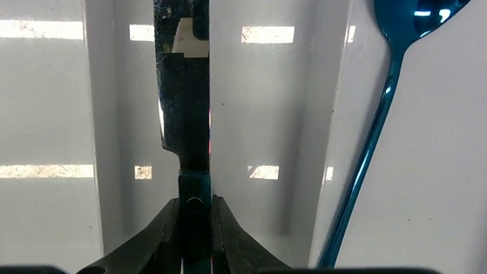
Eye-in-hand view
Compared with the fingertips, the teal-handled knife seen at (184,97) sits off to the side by 0.3 centimeters to the left.
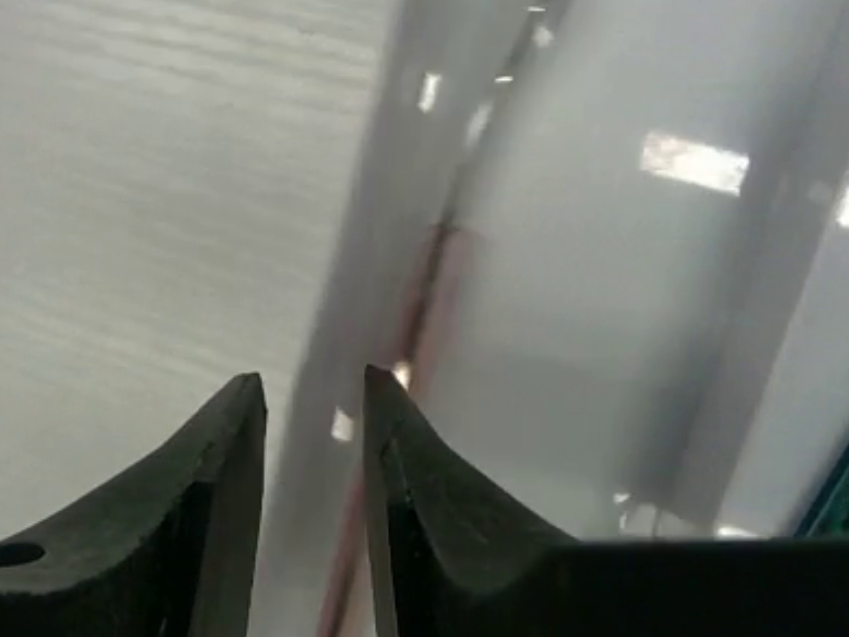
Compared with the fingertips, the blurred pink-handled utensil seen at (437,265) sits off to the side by 2.5 centimeters to the right.
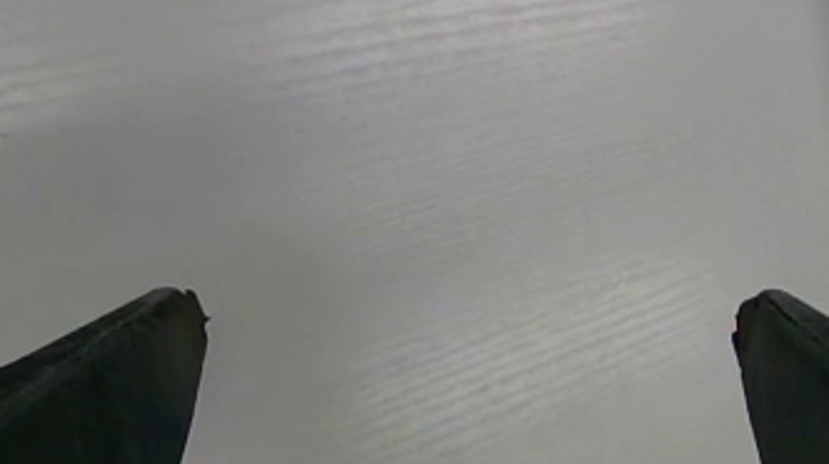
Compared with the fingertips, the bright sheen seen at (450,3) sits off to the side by 1.1 centimeters to the left.
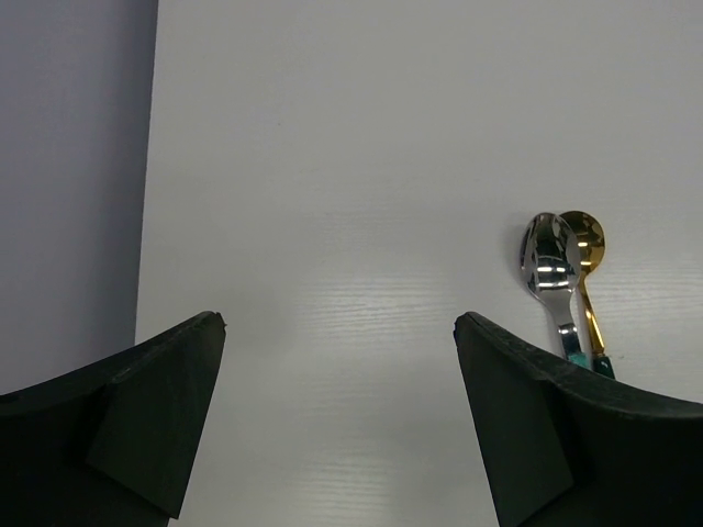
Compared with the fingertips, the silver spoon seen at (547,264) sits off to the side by 13.5 centimeters to the right.
